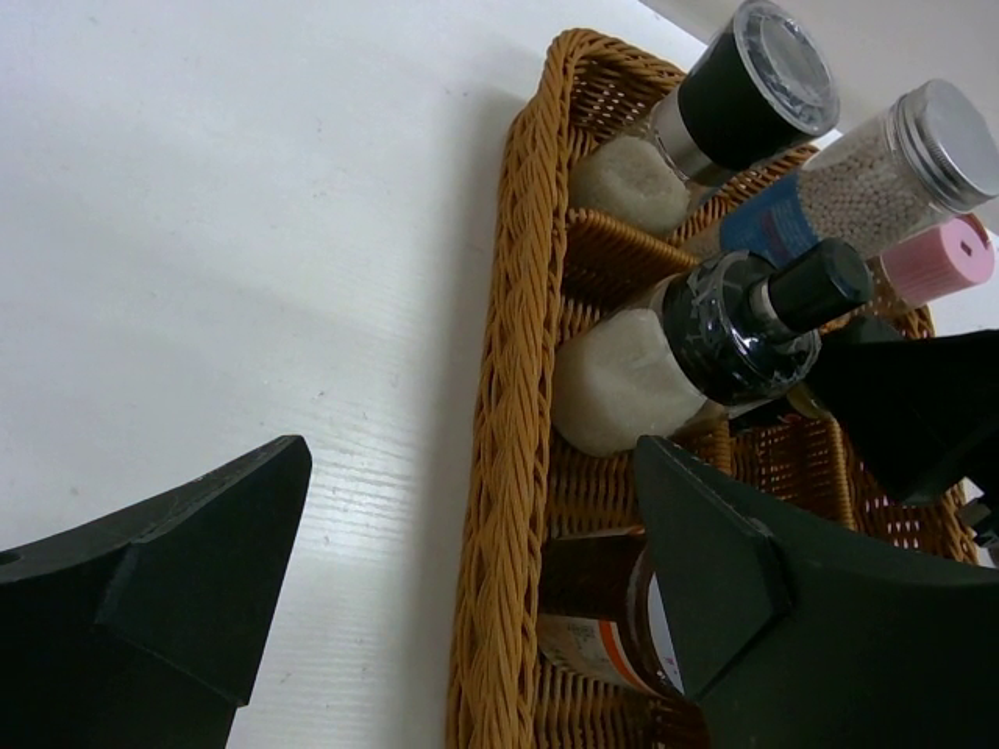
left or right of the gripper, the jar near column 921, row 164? right
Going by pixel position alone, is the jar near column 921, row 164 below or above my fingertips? above
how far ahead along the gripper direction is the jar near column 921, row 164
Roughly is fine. about 15 centimeters
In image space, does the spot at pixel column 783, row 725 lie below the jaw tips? yes
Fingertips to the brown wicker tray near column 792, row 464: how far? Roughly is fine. about 26 centimeters
